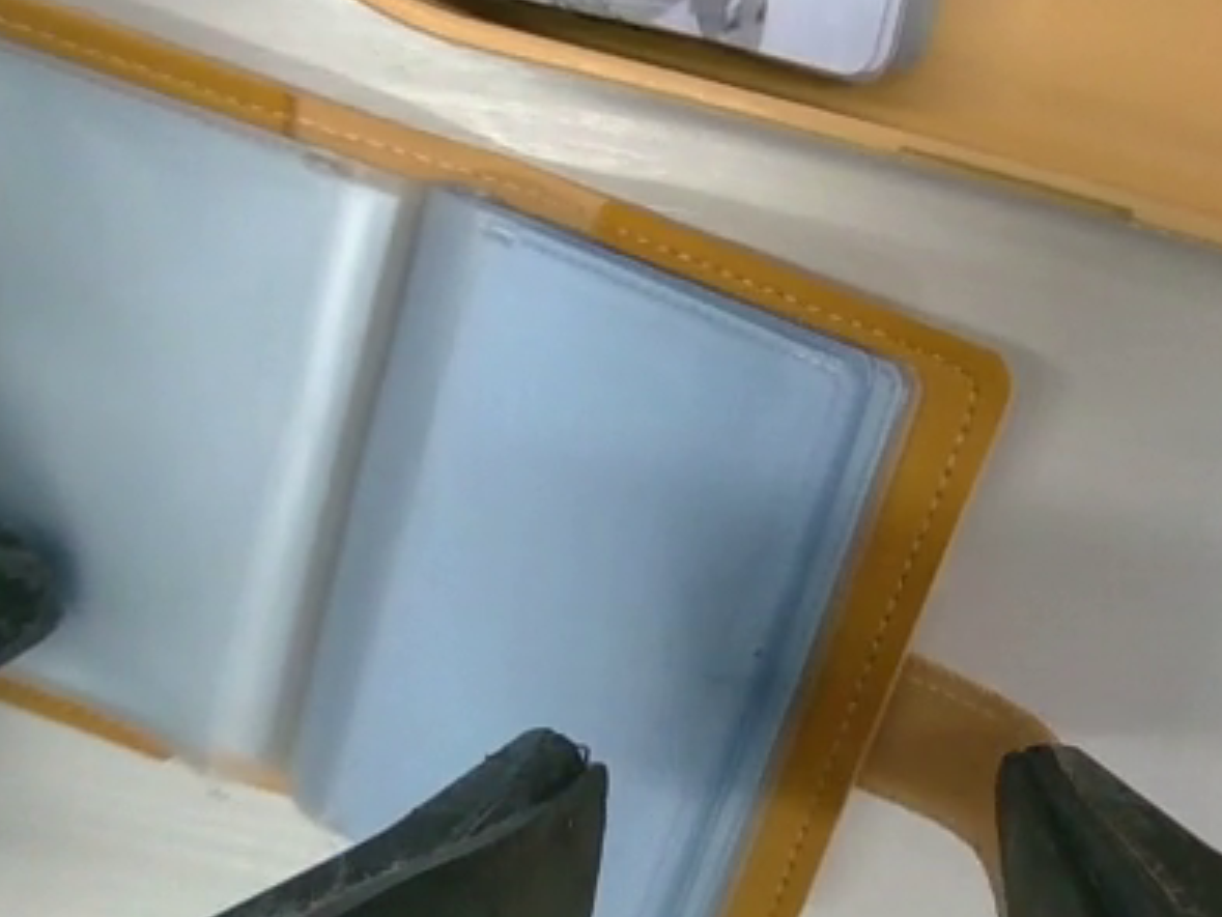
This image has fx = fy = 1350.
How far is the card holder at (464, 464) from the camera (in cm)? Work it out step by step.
Physical size ≈ 9.9 cm
Opposite edges: (260, 781), (514, 163)
Size in pixels = √((514 - 260)² + (781 - 163)²) = 668 px
Depth = focal length · physical size / size in pixels = 1350 · 9.9 / 668 = 20.0 cm
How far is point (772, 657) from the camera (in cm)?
19.2
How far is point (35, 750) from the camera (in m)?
0.21
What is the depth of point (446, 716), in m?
0.20
